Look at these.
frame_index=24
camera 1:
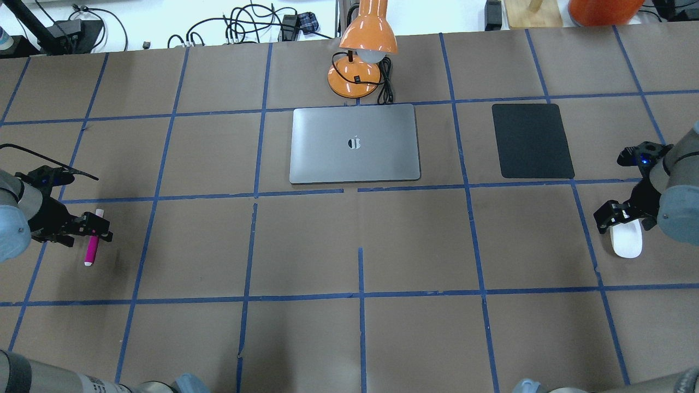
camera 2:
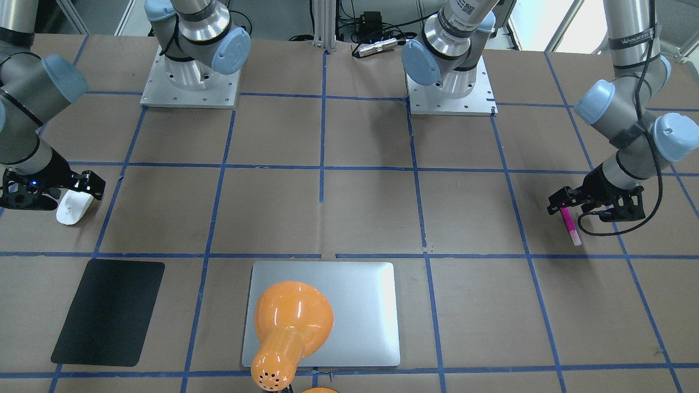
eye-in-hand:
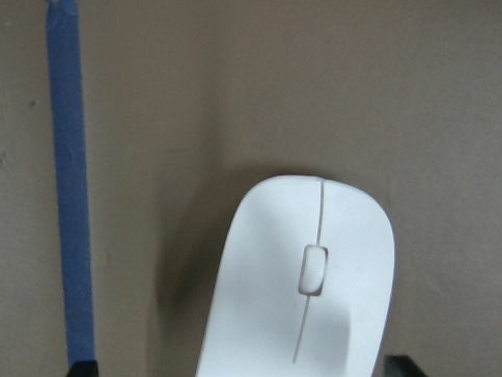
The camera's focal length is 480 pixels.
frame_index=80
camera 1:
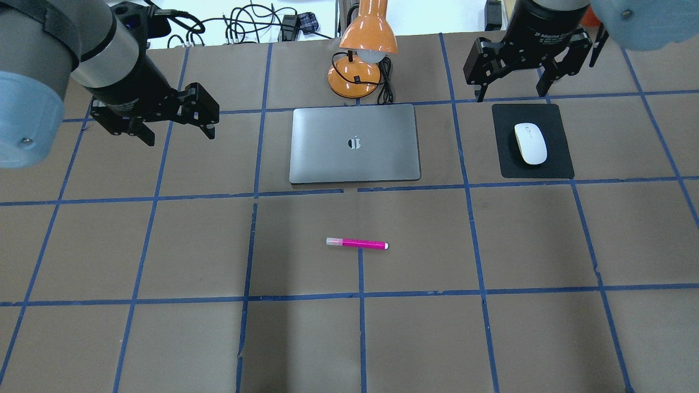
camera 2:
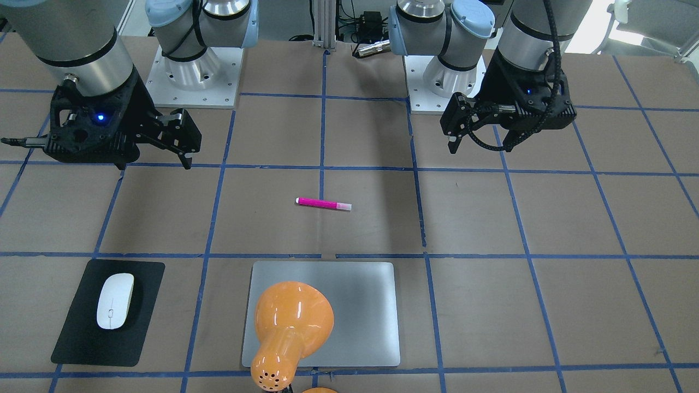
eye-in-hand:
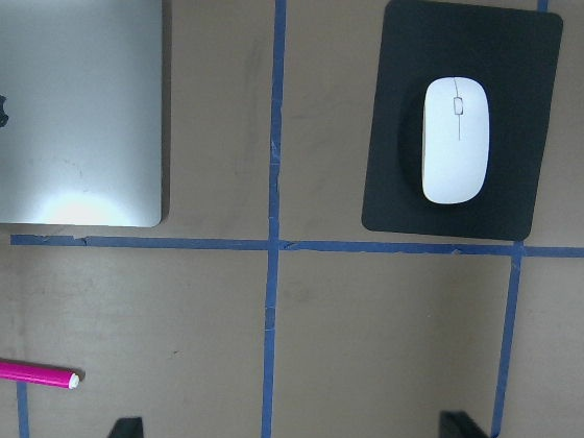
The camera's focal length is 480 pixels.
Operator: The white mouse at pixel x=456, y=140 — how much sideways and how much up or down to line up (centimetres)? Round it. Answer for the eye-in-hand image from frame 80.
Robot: 17 centimetres right and 13 centimetres up, roughly.
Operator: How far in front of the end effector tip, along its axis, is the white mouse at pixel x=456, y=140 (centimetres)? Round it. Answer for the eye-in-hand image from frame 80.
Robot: Estimated 28 centimetres.
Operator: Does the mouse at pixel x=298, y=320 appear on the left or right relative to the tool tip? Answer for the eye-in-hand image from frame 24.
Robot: Going by the photo, right.
